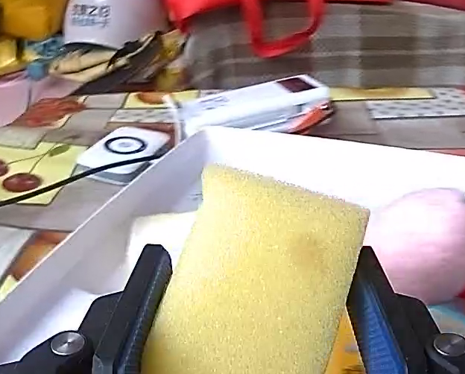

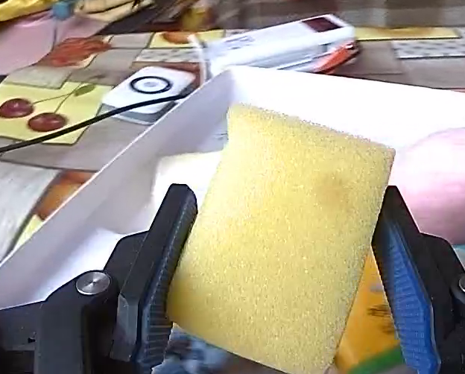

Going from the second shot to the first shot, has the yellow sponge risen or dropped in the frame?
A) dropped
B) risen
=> A
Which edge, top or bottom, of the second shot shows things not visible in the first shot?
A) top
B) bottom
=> B
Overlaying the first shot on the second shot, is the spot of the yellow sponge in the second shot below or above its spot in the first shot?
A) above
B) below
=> A
